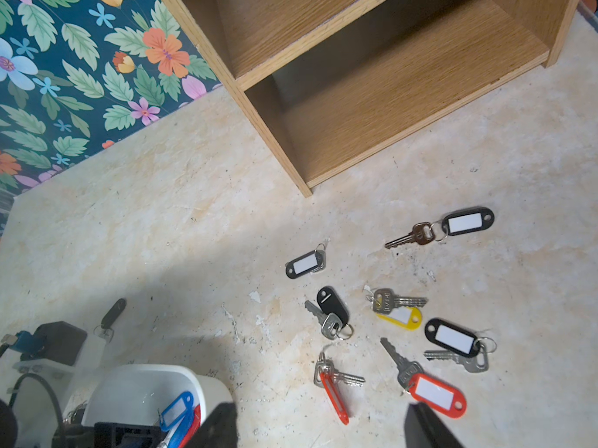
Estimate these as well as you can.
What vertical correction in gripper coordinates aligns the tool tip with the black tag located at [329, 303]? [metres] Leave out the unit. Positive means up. -0.104
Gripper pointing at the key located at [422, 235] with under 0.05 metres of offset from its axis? No.
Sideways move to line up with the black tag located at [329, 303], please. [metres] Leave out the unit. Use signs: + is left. -0.018
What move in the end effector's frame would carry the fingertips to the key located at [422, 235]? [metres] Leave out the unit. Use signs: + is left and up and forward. -0.117, -0.038, 0.229
